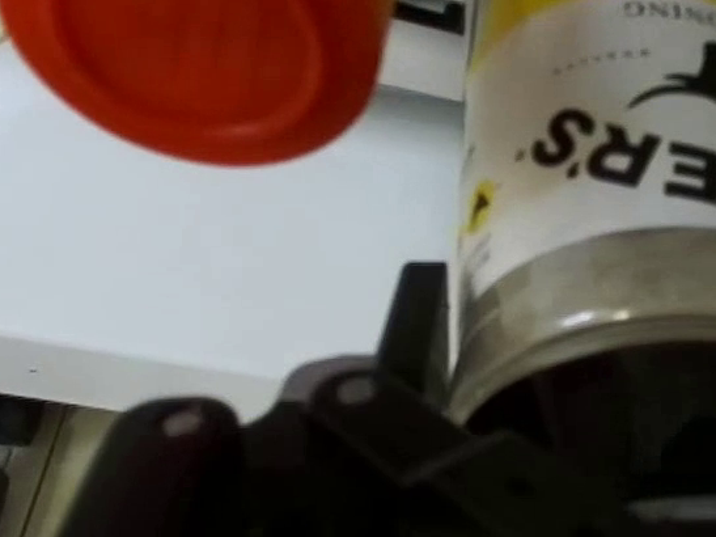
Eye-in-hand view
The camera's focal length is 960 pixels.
The range from the camera to the jar seen at (640, 117) is 5.8 inches.
The distance between the lens and the spot at pixel (276, 460) is 4.6 inches.
The actual distance between the spot at pixel (70, 282) and the jar seen at (640, 117) is close to 7.4 inches.
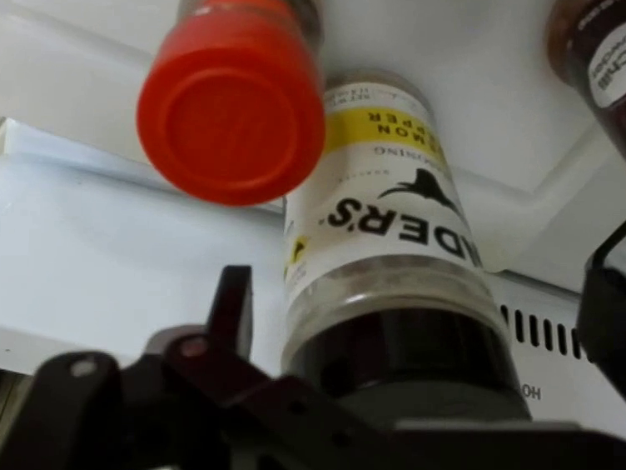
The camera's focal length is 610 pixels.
The range from the camera to the large jar seen at (386, 197) is 7.4 inches.
The distance between the lens and the spot at pixel (501, 302) is 15.5 inches.
The actual distance between the large jar seen at (386, 197) and the spot at pixel (288, 362) is close to 2.3 inches.
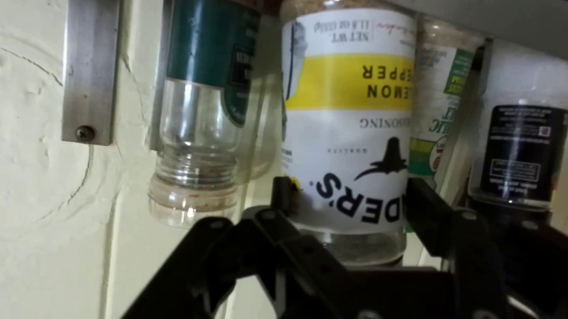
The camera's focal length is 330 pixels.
The range from the camera to the spot at pixel (157, 74) is 7.4 inches.
The distance between the lens and the jar seen at (350, 89) is 5.3 inches.
The actual distance between the green-label bottle seen at (202, 66) and the spot at pixel (175, 232) is close to 4.5 inches.
